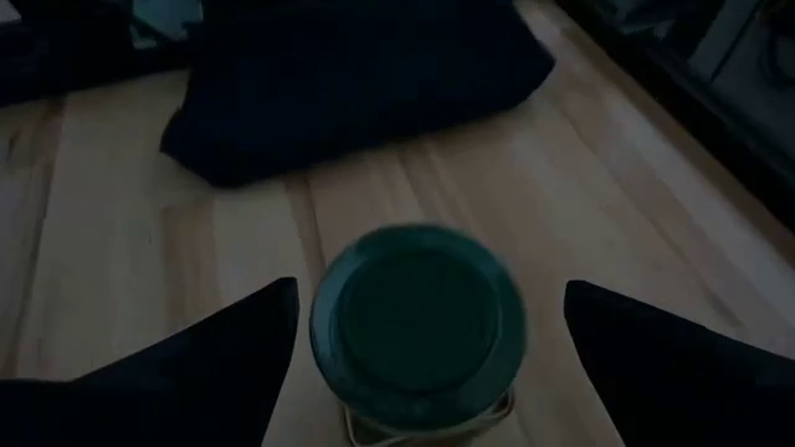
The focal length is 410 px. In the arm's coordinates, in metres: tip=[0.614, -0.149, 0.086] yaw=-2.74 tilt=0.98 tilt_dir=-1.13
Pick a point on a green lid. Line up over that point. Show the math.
Green lid: pixel (416, 316)
Spot straight below the gripper: (439, 293)
Gap right in the image ~ -0.005 m
Gap up in the image ~ -0.015 m
Image right, in the arm's axes = (cos(yaw), sin(yaw)) = (cos(-2.74), sin(-2.74)) = (-0.920, -0.391)
Image up, in the arm's axes = (-sin(yaw), cos(yaw)) = (0.391, -0.920)
Move = gap right * image right + gap up * image up = -0.005 * (-0.920, -0.391) + (-0.015) * (0.391, -0.920) = (-0.001, 0.016) m
New position = tip + move = (0.614, -0.149) + (-0.001, 0.016) = (0.613, -0.133) m
Length of the move = sqrt((-0.001)**2 + 0.016**2) = 0.016 m
Already lined up (within 0.02 m)? 0.016 < 0.02, so yes
